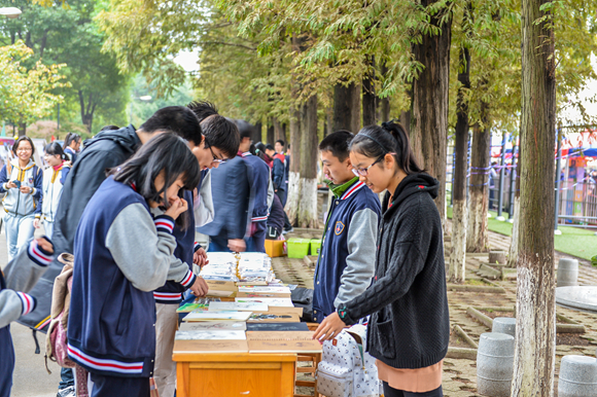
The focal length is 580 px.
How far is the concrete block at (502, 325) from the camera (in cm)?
591.4
